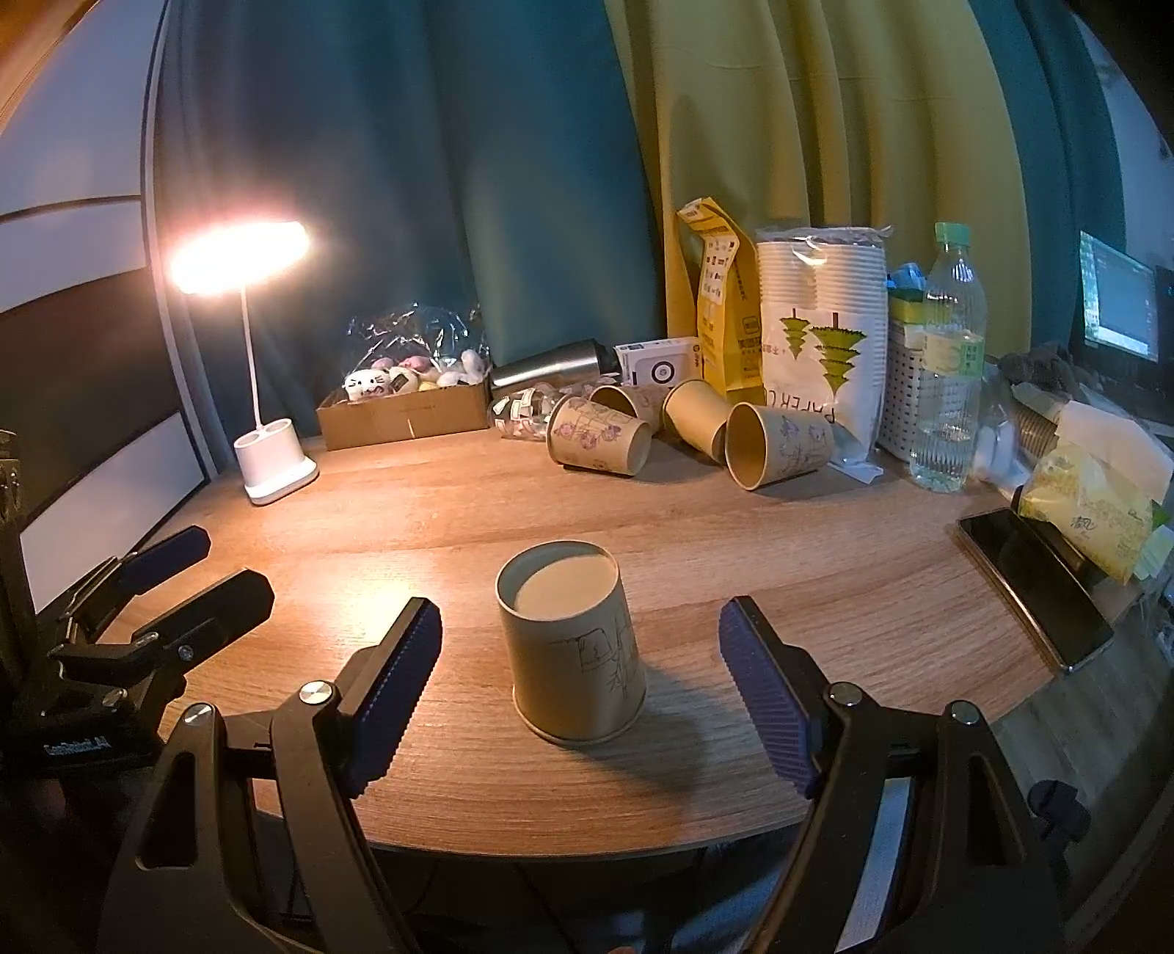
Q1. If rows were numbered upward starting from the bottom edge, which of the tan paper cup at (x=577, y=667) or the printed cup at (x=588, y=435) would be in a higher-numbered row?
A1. the printed cup

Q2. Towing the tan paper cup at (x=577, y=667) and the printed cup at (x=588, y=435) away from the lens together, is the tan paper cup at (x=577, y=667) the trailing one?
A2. yes

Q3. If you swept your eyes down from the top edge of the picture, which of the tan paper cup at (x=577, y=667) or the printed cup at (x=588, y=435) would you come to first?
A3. the printed cup

